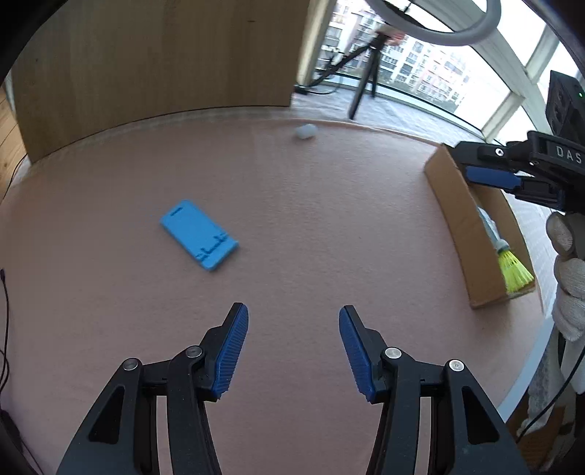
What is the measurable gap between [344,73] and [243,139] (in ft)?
1.240

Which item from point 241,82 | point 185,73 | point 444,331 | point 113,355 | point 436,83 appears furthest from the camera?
point 436,83

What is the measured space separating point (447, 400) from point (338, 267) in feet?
0.545

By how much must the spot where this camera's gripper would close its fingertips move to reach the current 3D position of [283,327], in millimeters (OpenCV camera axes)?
(-8, 29, 45)

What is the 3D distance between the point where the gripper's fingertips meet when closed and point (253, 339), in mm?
60

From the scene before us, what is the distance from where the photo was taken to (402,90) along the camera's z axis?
479 mm

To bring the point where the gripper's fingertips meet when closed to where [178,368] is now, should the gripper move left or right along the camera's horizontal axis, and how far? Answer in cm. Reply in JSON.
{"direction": "left", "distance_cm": 4.1}

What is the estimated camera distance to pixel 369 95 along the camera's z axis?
44.4 cm

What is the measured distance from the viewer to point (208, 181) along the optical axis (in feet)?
0.735

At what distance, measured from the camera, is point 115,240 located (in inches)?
6.76

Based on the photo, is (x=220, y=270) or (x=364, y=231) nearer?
(x=220, y=270)

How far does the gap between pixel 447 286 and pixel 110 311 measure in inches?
14.30

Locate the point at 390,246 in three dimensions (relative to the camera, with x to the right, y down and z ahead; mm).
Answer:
(108, -4, 235)

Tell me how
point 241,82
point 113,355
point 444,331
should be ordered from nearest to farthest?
1. point 113,355
2. point 444,331
3. point 241,82

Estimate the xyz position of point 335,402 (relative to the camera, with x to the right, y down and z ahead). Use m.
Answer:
(0.035, 0.128, 0.154)

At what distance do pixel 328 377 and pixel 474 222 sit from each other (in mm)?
262

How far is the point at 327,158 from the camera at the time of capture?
27.8 centimetres

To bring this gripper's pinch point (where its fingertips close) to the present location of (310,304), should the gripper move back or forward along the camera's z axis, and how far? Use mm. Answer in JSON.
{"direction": "forward", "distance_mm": 58}

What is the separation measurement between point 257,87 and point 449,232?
0.365 meters

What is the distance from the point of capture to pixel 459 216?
0.837 feet

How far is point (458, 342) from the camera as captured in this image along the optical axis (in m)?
0.200

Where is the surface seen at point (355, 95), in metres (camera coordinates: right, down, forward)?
(0.111, -0.278, 0.326)

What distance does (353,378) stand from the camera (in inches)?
6.53

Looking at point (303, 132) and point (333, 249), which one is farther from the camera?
point (303, 132)

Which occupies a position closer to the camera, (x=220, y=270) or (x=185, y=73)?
(x=220, y=270)

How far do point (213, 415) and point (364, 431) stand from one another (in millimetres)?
129

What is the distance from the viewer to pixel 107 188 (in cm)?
19.3
